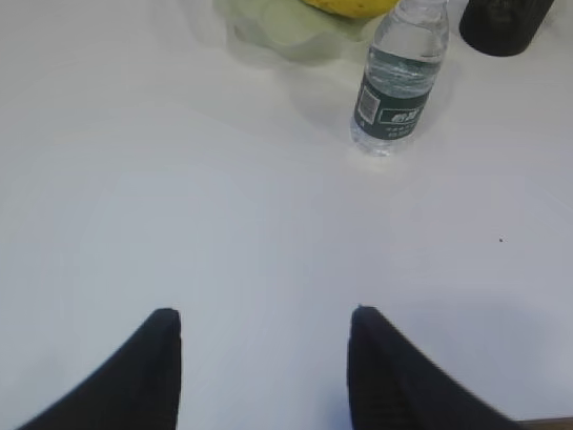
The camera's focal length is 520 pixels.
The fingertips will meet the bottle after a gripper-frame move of 4.4 inches to the right, 1.0 inches up and 12.7 inches forward.
